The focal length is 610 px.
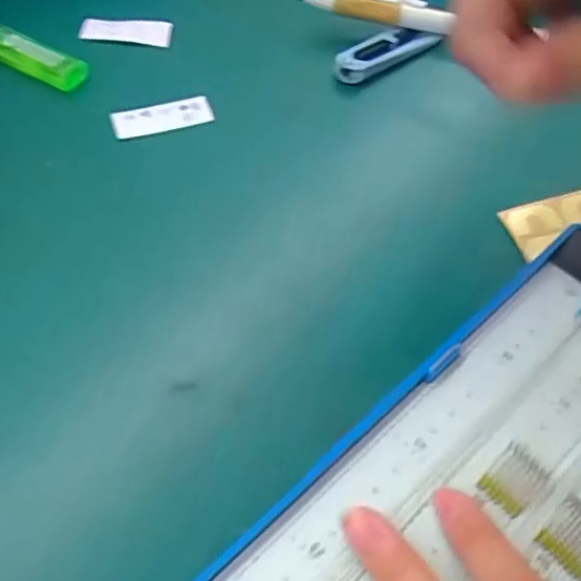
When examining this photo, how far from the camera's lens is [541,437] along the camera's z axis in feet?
0.702

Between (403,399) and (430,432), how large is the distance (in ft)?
0.049

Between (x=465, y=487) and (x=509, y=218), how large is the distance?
0.423 ft

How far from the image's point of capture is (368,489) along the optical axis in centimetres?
20.2

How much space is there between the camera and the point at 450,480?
20.5 cm

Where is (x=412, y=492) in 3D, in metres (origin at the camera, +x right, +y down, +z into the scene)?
(0.041, 0.067, 0.202)

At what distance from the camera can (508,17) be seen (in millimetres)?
168

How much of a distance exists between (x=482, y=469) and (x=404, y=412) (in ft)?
0.105

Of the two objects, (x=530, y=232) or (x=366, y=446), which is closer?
(x=366, y=446)

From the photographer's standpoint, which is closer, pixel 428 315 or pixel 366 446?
pixel 366 446

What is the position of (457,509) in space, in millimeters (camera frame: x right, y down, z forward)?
(53, 69, 192)

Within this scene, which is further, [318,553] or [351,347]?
[351,347]

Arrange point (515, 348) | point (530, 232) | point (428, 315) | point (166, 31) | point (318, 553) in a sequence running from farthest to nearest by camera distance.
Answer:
1. point (428, 315)
2. point (166, 31)
3. point (530, 232)
4. point (515, 348)
5. point (318, 553)

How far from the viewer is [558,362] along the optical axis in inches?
9.10

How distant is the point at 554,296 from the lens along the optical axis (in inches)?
9.79

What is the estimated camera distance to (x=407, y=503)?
0.200 m

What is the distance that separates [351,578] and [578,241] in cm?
17.1

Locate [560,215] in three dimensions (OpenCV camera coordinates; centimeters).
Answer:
(12.4, -3.4, 27.7)

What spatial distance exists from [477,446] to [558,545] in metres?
0.038

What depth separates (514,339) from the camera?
237 millimetres

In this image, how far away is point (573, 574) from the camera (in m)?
0.189

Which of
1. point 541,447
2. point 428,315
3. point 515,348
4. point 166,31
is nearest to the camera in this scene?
point 541,447

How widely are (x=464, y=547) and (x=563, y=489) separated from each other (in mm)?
46
